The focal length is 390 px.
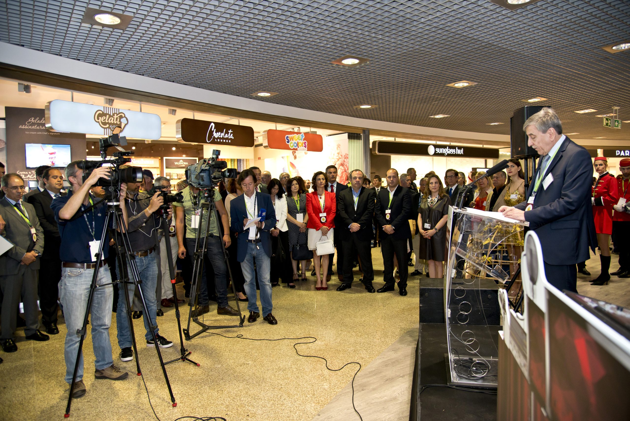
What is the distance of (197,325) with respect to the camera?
4277 millimetres

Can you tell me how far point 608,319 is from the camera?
506 millimetres

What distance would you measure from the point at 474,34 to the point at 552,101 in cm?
440

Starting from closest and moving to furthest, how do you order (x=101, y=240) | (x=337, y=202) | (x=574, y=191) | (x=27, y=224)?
(x=574, y=191) → (x=101, y=240) → (x=27, y=224) → (x=337, y=202)

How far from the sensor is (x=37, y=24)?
346 centimetres

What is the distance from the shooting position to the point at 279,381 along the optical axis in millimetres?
2969

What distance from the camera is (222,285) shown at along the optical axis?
179 inches

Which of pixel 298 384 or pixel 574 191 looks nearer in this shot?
pixel 574 191

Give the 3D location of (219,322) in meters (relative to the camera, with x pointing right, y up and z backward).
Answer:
(-1.05, -1.24, -4.36)

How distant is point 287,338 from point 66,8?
342cm

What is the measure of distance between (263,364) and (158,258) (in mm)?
1508

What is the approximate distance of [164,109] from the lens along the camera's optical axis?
8.09m

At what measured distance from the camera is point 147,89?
5.18 meters

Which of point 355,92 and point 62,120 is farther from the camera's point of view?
point 355,92

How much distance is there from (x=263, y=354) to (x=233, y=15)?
299 cm

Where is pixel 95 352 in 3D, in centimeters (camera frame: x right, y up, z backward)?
(-168, -109, -302)

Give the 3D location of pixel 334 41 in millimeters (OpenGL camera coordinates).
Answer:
(202, 1766, -4121)

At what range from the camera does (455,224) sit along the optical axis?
2340mm

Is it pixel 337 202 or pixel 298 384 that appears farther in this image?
pixel 337 202

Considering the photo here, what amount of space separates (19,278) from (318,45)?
150 inches

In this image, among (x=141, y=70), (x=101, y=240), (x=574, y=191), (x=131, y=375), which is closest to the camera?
(x=574, y=191)

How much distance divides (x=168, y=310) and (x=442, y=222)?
11.8ft

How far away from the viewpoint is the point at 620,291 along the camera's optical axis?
5.27 m
